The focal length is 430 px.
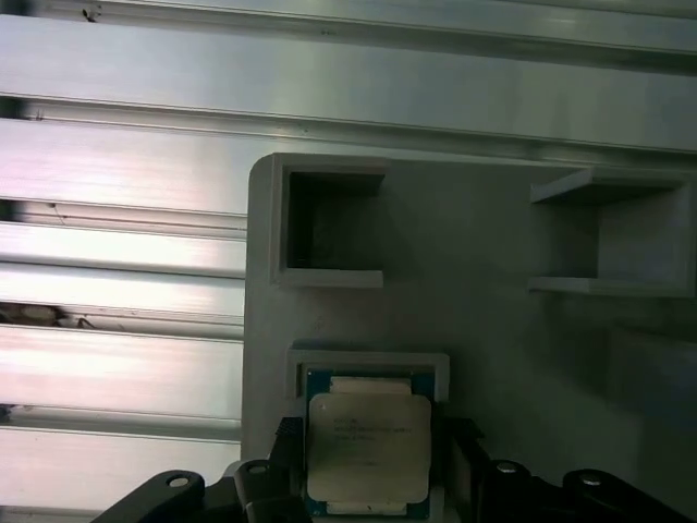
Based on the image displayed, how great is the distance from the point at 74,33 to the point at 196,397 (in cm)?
14.9

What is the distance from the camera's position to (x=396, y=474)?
5.89 inches

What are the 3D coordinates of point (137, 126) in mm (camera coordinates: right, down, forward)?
(-82, -55, 167)

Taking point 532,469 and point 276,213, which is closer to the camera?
point 276,213

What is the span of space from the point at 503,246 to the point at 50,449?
0.635 feet

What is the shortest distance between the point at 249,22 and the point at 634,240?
162mm

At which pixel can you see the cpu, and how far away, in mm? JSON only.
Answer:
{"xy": [369, 437], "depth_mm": 149}

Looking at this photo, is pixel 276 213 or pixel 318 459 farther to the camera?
pixel 318 459

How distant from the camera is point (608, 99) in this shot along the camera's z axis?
0.171 metres

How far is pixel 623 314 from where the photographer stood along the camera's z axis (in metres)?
0.166

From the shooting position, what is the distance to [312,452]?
0.486 ft

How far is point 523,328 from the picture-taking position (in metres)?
0.165

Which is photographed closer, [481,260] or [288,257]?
[288,257]

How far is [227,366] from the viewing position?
168mm

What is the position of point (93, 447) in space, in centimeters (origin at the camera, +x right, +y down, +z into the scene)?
(-10.0, 7.1, 16.8)

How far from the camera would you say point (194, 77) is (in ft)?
0.548

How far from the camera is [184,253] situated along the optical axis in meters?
0.168

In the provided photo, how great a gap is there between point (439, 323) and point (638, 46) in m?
0.138
